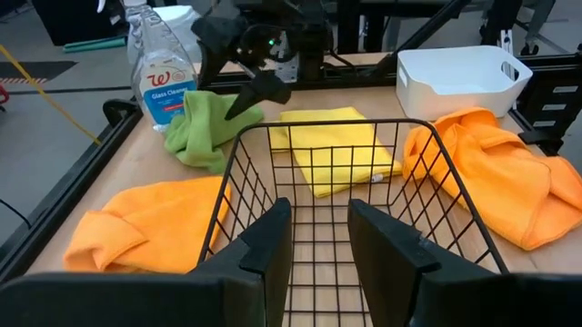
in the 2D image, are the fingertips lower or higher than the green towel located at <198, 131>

lower

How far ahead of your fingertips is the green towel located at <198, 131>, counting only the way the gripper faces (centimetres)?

approximately 35.1 cm

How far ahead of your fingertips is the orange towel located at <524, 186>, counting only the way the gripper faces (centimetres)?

approximately 25.5 cm

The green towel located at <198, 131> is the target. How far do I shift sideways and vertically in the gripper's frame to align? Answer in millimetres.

left 158 mm, down 48 mm

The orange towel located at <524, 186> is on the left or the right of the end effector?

right

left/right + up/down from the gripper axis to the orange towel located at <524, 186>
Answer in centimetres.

right 29.1 cm, down 9.9 cm

